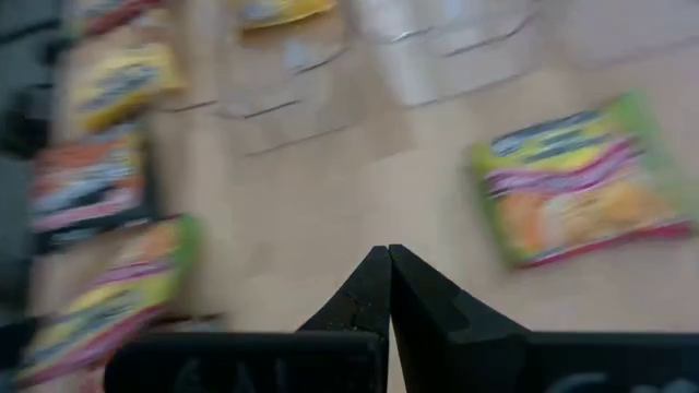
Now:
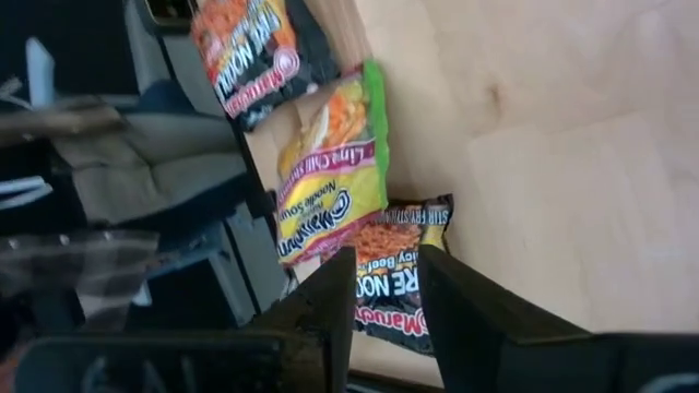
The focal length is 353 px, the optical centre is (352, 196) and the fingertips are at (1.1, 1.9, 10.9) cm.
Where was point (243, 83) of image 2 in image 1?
[73, 206]
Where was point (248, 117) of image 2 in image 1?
[66, 233]
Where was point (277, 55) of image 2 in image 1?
[120, 193]
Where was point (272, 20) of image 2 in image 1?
[129, 169]
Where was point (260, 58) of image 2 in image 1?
[101, 191]
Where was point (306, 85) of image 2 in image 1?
[140, 218]
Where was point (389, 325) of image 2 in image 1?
out of view
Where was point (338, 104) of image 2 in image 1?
[158, 236]
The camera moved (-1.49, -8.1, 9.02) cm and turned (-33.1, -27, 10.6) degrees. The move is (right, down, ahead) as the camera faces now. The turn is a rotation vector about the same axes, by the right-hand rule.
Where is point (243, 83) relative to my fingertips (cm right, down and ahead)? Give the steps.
Match in image 1: (73, 206)
Lens distortion: small
Corrected for the turn = (73, 206) rotated by (33.1, 27, -10.6) degrees = (255, 36)
Shift in y = 36 - 83 = -47 px
Pixels from centre = 36 - 196 = -160 px
Depth = (focal length · move down - pixels from centre · move ahead) / shift = (353 · (-8.1) - (-160) · 9.02) / (-47) = (-2859.3 - (-1443.2)) / (-47) = -1416.1 / (-47) = 30.1 cm
Right of the camera = (x - centre x) · depth / focal length = (243 - 352) · 30.1 / 353 = -9.3 cm
Down from the camera = (y - centre y) · depth / focal length = (83 - 196) · 30.1 / 353 = -9.6 cm
From the fingertips = (right, down, depth) - fingertips = (-9.3, -9.6, 30.1) - (1.1, 1.9, 10.9) = (-10.4, -11.5, 19.2) cm
Is that point where the fingertips would close? no
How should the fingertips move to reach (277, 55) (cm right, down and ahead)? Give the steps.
Match in image 1: (120, 193)
Lens distortion: small
Corrected for the turn = (120, 193) rotated by (33.1, 27, -10.6) degrees = (283, 11)
Shift in y = 11 - 55 = -44 px
Pixels from centre = 11 - 196 = -185 px
Depth = (focal length · move down - pixels from centre · move ahead) / shift = (353 · (-8.1) - (-185) · 9.02) / (-44) = (-2859.3 - (-1668.7)) / (-44) = -1190.6 / (-44) = 27.1 cm
Right of the camera = (x - centre x) · depth / focal length = (277 - 352) · 27.1 / 353 = -5.8 cm
Down from the camera = (y - centre y) · depth / focal length = (55 - 196) · 27.1 / 353 = -10.8 cm
From the fingertips = (right, down, depth) - fingertips = (-5.8, -10.8, 27.1) - (1.1, 1.9, 10.9) = (-6.9, -12.7, 16.2) cm
Is that point where the fingertips would close? no
